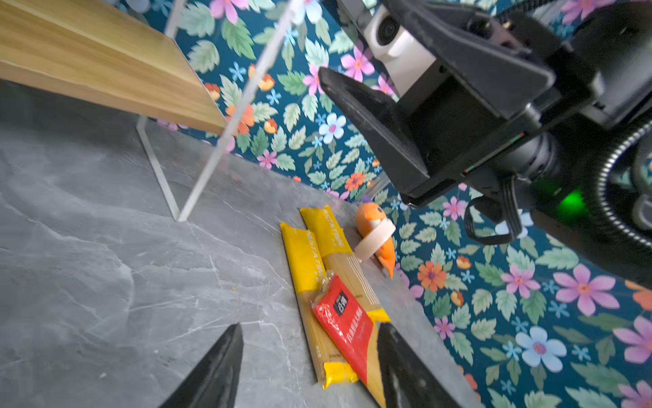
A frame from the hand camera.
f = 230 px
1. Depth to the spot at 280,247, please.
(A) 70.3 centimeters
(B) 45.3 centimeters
(B)
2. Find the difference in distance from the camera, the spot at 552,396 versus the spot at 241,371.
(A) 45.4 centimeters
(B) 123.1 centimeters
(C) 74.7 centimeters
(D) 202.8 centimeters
(A)
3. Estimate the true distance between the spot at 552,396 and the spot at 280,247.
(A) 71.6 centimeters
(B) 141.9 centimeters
(A)
